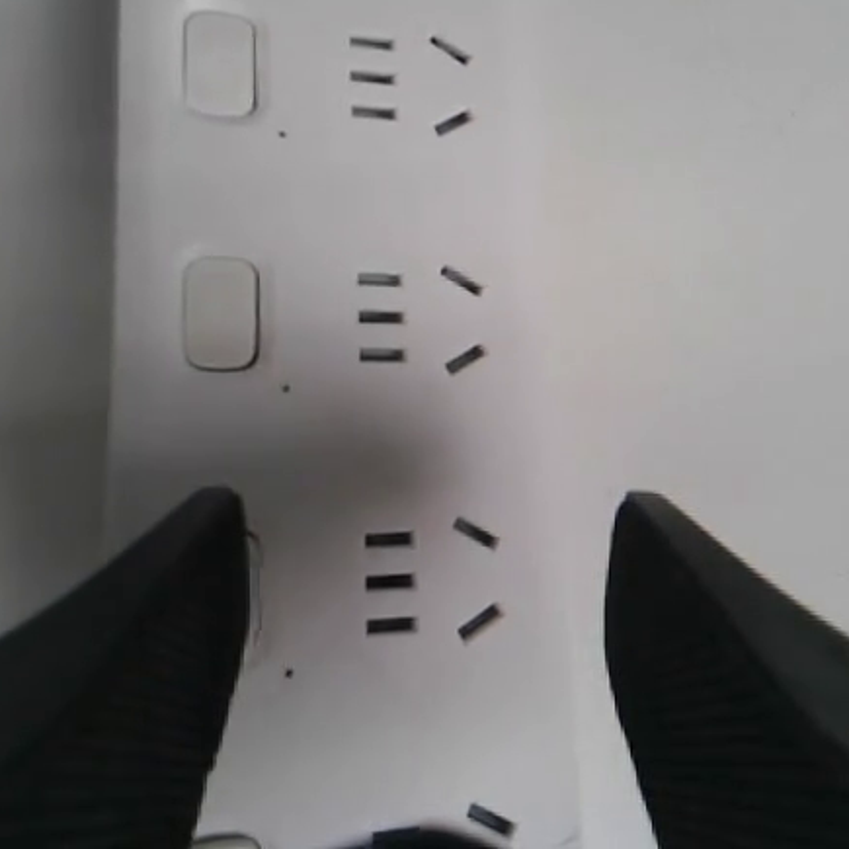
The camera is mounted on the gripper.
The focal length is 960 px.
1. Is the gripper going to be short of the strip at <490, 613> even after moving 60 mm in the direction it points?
No.
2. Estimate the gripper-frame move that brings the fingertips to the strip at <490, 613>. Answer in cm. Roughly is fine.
Right: 1 cm, down: 2 cm, forward: 3 cm.
